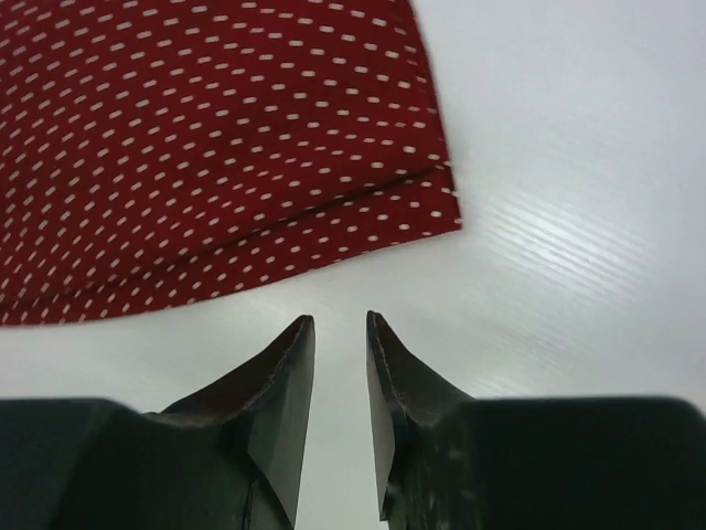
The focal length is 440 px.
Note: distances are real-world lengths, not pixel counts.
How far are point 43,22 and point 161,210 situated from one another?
14.9 cm

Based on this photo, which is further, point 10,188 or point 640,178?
point 10,188

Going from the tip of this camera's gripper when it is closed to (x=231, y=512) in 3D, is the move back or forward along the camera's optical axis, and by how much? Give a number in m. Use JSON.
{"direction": "back", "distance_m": 0.085}

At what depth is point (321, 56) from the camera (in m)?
0.24

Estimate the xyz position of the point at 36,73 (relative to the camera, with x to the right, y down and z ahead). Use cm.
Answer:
(-20.7, -12.7, 28.0)

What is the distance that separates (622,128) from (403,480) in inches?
9.24

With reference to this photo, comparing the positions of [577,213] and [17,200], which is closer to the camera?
[577,213]

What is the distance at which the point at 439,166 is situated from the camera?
0.24 meters

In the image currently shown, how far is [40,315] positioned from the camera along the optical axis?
1.004 feet

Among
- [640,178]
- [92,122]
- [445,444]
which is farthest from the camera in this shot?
[92,122]

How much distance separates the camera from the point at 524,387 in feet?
0.80

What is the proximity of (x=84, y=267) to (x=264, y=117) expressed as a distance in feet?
0.51

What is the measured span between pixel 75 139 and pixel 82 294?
0.326 feet

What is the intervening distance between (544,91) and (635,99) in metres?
0.04

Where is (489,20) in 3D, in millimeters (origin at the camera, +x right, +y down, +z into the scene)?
(72, -133, 231)

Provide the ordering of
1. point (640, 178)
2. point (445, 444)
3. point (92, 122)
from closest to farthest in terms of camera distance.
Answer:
point (445, 444), point (640, 178), point (92, 122)

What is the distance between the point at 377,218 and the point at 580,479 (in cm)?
22.2

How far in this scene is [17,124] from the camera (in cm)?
28.6

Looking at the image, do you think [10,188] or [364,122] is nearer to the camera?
[364,122]

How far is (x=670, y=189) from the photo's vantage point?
0.22m

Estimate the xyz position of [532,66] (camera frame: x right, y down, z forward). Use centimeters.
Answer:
(9.4, -10.7, 22.9)

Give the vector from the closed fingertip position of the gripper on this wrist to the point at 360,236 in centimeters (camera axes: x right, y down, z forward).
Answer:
(0.8, -3.7, 10.2)

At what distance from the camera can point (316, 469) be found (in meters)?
0.27

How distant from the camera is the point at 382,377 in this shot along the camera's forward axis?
0.304ft

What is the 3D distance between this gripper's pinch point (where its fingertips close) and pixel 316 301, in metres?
0.12

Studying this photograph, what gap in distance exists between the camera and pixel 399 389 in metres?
0.08

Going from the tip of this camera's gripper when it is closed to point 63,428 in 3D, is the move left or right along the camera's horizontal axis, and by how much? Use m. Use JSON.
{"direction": "left", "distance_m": 0.017}
